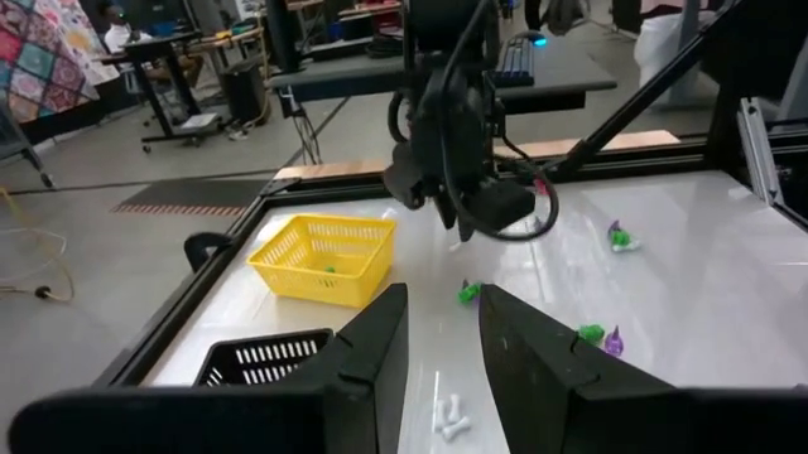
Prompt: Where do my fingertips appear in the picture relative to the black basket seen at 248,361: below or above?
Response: In the picture, the fingertips are above the black basket seen at 248,361.

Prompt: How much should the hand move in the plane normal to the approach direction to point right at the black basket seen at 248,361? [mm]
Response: Shift 156 mm left and 182 mm down.

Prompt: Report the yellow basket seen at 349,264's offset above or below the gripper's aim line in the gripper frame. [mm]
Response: You'd move 167 mm down.

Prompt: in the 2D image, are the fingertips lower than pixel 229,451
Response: No.

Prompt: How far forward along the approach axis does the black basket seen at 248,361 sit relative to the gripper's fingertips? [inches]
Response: Around 8.2 in to go.

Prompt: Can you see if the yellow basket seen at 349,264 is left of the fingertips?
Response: Yes.

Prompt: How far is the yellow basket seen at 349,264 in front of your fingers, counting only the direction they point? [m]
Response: Still 0.388 m.

